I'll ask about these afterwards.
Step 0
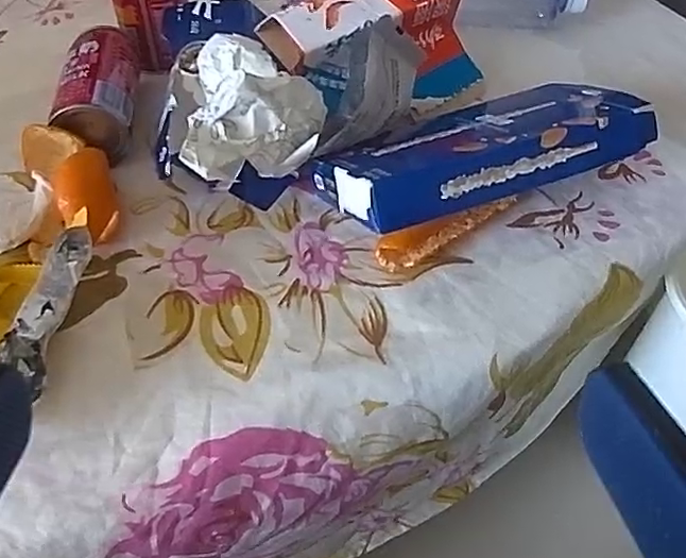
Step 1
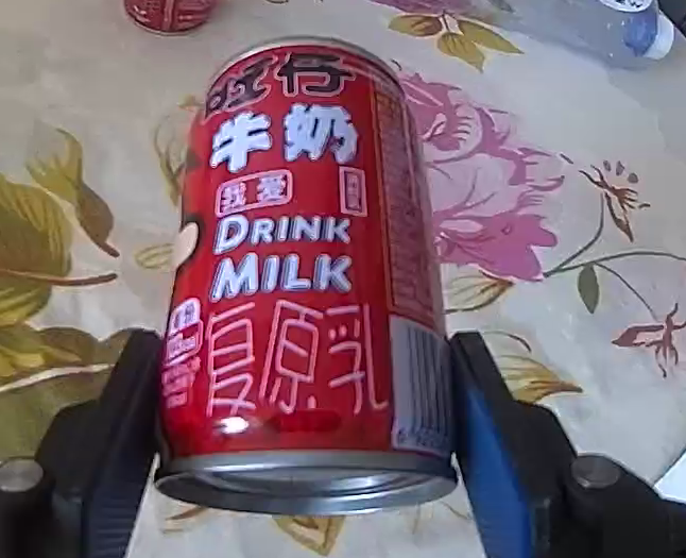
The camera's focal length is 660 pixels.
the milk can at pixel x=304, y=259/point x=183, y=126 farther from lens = Point x=183, y=126.
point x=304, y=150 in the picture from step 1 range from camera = 0.11 metres.
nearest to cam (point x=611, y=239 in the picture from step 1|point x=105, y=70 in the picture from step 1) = Point x=105, y=70 in the picture from step 1.
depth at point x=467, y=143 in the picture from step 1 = 0.32 metres.
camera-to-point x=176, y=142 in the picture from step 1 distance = 0.27 metres.
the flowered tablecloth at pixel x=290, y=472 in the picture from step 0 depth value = 0.28 metres.
